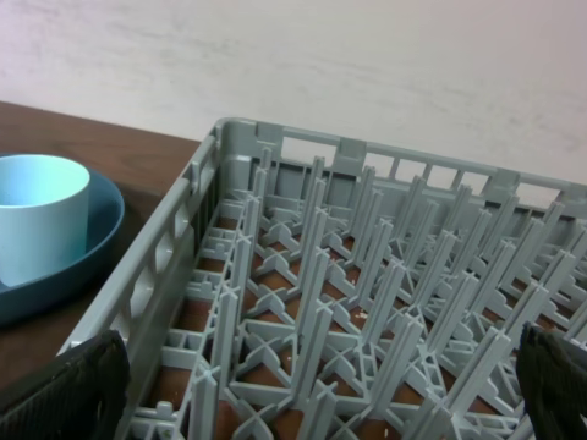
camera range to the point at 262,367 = 27.8 cm
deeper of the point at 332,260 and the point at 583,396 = The point at 332,260
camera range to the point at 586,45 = 49.6 cm
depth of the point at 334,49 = 52.8 cm
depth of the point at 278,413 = 25.0 cm
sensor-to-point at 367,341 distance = 30.1 cm
